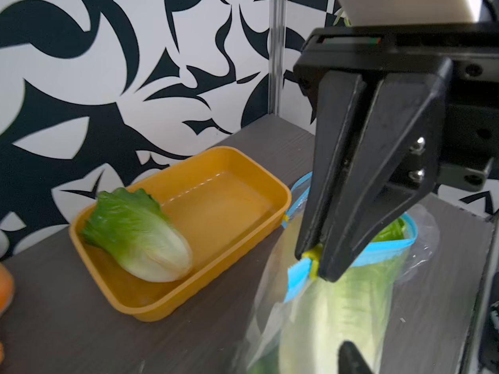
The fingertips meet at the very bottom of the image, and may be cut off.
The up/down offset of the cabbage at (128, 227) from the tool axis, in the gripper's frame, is 12.5 cm down.
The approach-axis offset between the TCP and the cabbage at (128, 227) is 29.3 cm.
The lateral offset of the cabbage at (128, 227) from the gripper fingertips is 24.8 cm left.
